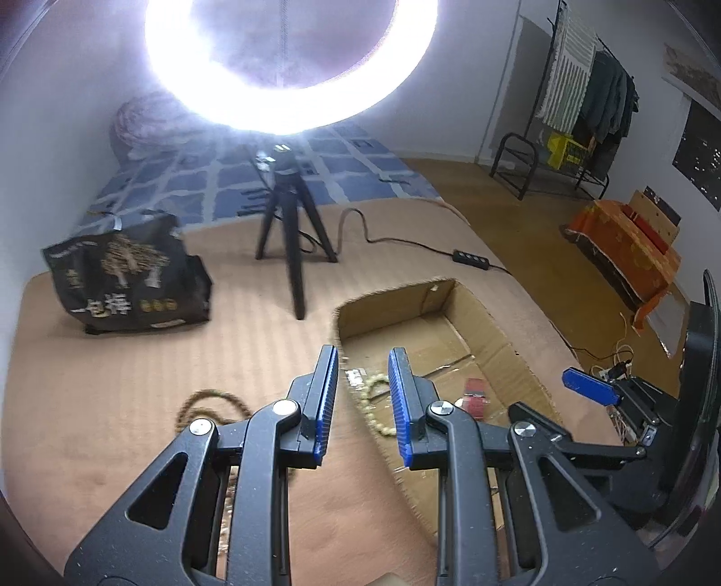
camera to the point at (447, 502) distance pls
The depth is 4.7 centimeters.
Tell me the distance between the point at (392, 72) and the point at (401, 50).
~2.5 centimeters
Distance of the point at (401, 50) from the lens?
About 18.0 centimeters.
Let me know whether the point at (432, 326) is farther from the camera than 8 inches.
yes
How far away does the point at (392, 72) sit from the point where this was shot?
It's about 19.8 centimeters away.
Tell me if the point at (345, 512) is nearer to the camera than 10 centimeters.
no
